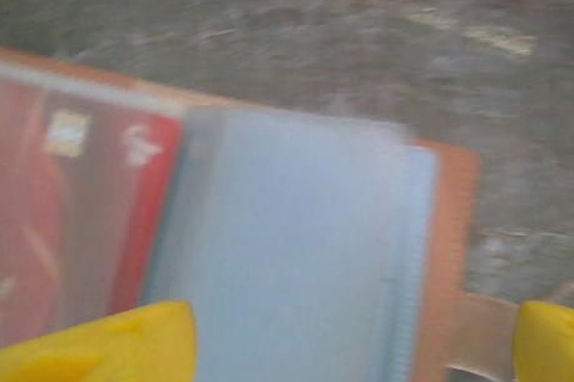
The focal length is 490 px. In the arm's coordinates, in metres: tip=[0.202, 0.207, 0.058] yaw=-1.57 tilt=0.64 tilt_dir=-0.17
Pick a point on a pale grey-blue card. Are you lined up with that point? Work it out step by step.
Pale grey-blue card: pixel (293, 271)
Where the gripper would land if it went straight down: (338, 298)
Error right in the image ≈ -0.012 m
Error up in the image ≈ 0.007 m
Image right, in the arm's axes = (cos(yaw), sin(yaw)) = (cos(-1.57), sin(-1.57)) = (0.001, -1.000)
Image up, in the arm's axes = (-sin(yaw), cos(yaw)) = (1.000, 0.001)
Move = error right × image right + error up × image up = -0.012 × (0.001, -1.000) + 0.007 × (1.000, 0.001) = (0.007, 0.012) m
Target = tip + move = (0.202, 0.207) + (0.007, 0.012) = (0.209, 0.219) m
Distance to move = √(0.007² + 0.012²) = 0.014 m
Lined up (within 0.02 m)? 0.014 < 0.02, so yes
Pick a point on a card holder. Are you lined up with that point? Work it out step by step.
Card holder: pixel (446, 221)
Where the gripper would land if it went straight down: (338, 298)
Error right in the image ≈ 0.033 m
Error up in the image ≈ 0.020 m
Image right, in the arm's axes = (cos(yaw), sin(yaw)) = (cos(-1.57), sin(-1.57)) = (0.001, -1.000)
Image up, in the arm's axes = (-sin(yaw), cos(yaw)) = (1.000, 0.001)
Move = error right × image right + error up × image up = 0.033 × (0.001, -1.000) + 0.020 × (1.000, 0.001) = (0.020, -0.033) m
Target = tip + move = (0.202, 0.207) + (0.020, -0.033) = (0.222, 0.174) m
Distance to move = √(0.020² + (-0.033)²) = 0.039 m
Lined up (within 0.02 m)? 0.039 ≥ 0.02, so no
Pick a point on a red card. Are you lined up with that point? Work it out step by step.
Red card: pixel (74, 221)
Where the gripper would land if it went straight down: (338, 298)
Error right in the image ≈ -0.066 m
Error up in the image ≈ 0.020 m
Image right, in the arm's axes = (cos(yaw), sin(yaw)) = (cos(-1.57), sin(-1.57)) = (0.001, -1.000)
Image up, in the arm's axes = (-sin(yaw), cos(yaw)) = (1.000, 0.001)
Move = error right × image right + error up × image up = -0.066 × (0.001, -1.000) + 0.020 × (1.000, 0.001) = (0.020, 0.066) m
Target = tip + move = (0.202, 0.207) + (0.020, 0.066) = (0.222, 0.273) m
Distance to move = √(0.020² + 0.066²) = 0.069 m
Lined up (within 0.02 m)? 0.069 ≥ 0.02, so no
